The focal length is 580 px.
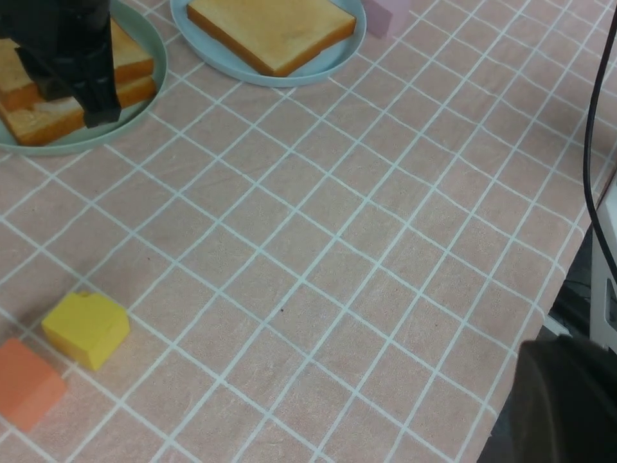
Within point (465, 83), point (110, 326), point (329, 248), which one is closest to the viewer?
point (110, 326)

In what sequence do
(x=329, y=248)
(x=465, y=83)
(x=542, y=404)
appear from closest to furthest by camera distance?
(x=542, y=404), (x=329, y=248), (x=465, y=83)

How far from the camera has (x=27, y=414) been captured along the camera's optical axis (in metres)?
0.362

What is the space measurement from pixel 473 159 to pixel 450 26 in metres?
0.226

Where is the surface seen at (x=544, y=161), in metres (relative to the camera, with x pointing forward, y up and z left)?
(0.617, 0.075, -0.254)

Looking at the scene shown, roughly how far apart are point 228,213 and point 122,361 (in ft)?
0.505

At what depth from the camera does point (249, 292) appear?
459mm

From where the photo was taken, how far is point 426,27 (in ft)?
2.363

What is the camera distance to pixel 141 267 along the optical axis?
45.4 centimetres

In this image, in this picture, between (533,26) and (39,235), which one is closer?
(39,235)

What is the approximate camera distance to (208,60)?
0.572 meters

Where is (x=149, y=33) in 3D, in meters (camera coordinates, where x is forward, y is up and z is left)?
(0.565, 0.189, 0.151)

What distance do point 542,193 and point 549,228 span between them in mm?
45

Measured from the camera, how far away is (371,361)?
1.455 feet

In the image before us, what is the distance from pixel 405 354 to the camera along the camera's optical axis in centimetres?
45.3

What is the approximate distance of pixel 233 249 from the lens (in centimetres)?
48.0

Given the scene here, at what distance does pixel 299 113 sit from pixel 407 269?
201 mm

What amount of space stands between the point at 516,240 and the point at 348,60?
262 mm

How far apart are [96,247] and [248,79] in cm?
22.7

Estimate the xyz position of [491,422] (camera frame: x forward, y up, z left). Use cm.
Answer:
(43.3, -14.4, -13.8)

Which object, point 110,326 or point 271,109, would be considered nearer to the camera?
point 110,326

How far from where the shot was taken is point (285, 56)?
572 millimetres

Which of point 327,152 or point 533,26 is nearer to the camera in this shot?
point 327,152
